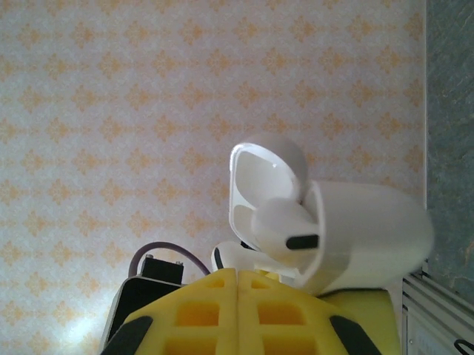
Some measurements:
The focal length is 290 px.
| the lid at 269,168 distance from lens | 7.9 centimetres. |
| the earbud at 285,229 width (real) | 1.7 centimetres. |
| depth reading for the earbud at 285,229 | 6.6 centimetres. |
